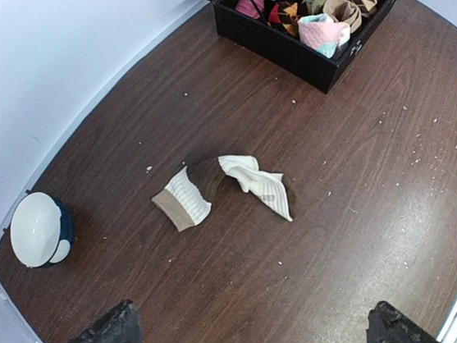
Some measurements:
**Question:** Taking leftward in the camera view as positive, is the sideways position of the pale whitish cuff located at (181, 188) minus that of the gripper negative or positive?
A. negative B. positive
**Answer:** B

**Question:** With respect to the pale whitish cuff, does a leftward slide of the gripper in the camera image move it toward it or away from it?
A. away from it B. toward it
**Answer:** B

